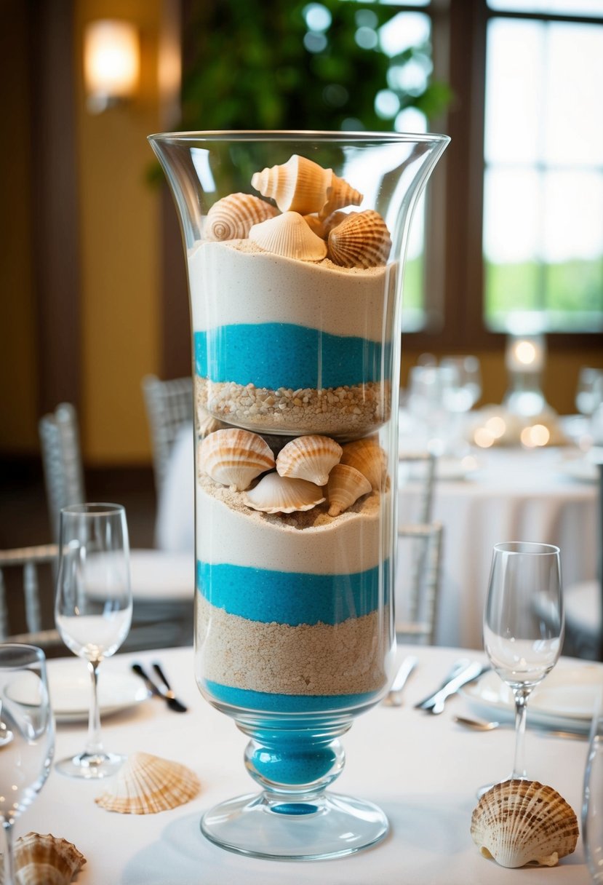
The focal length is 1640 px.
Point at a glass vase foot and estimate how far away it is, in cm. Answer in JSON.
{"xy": [294, 827], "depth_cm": 112.4}
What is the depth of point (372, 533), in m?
1.117
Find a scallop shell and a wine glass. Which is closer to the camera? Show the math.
Scallop shell: at (524, 824), depth ≈ 106.6 cm
Wine glass: at (92, 610), depth ≈ 125.7 cm
Comparison: 106.6 < 125.7
Answer: scallop shell
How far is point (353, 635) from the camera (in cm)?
111.2
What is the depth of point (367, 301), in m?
1.101
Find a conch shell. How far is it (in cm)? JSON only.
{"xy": [305, 188], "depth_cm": 109.2}
